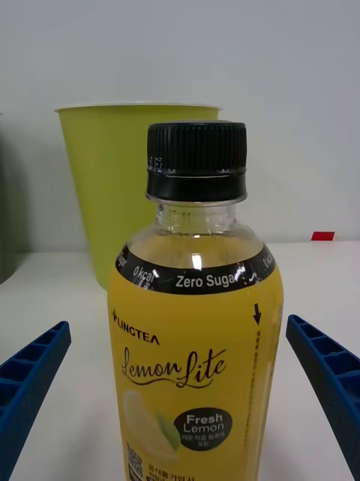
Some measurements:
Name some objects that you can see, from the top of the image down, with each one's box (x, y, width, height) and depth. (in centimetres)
green bucket: [57, 103, 162, 186]; 30.1 cm
yellow lemon drink bottle: [108, 122, 175, 359]; 8.0 cm
red tape piece: [311, 231, 24, 10]; 56.1 cm

